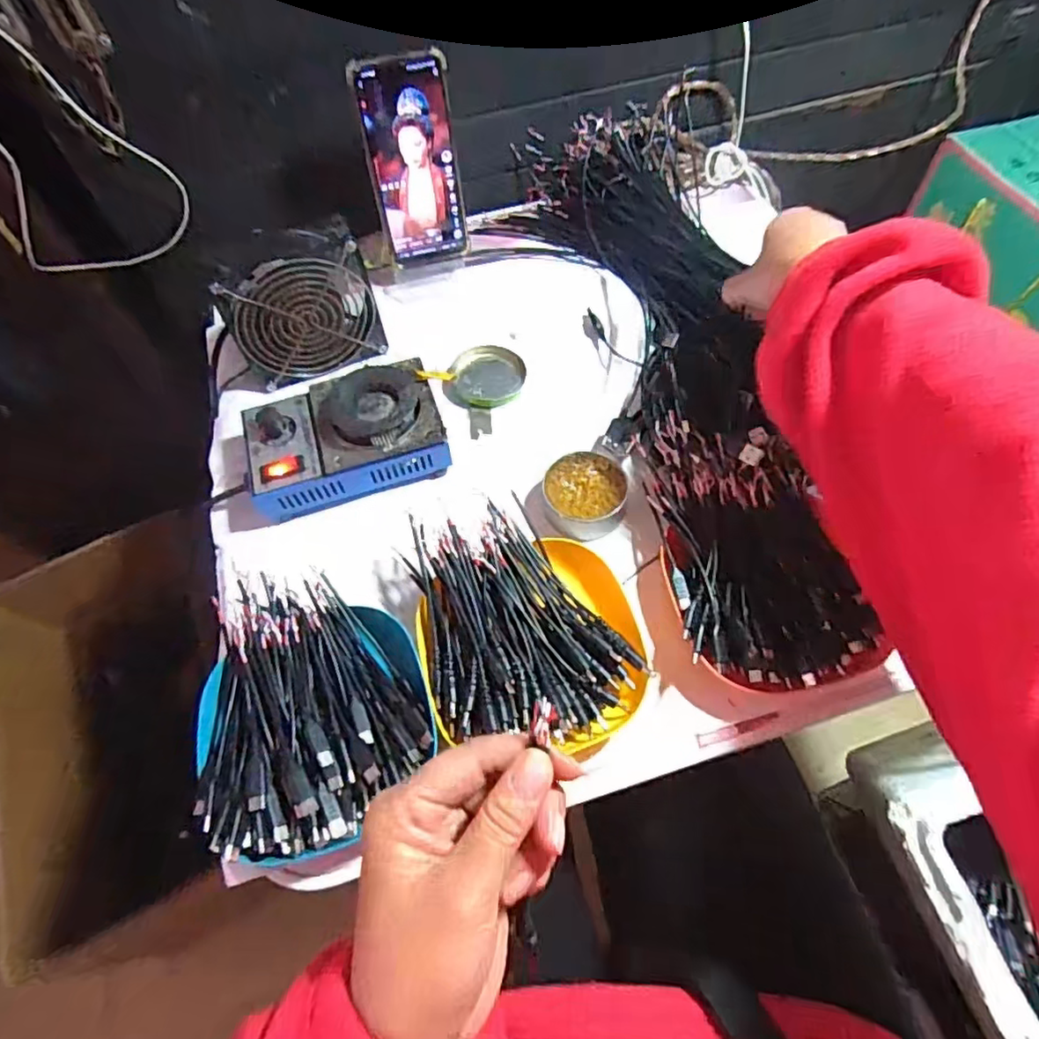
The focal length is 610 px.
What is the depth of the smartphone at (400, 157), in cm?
54.9
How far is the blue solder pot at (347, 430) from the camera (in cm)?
48.6
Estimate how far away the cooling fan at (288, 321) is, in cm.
51.6
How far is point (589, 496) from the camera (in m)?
0.46
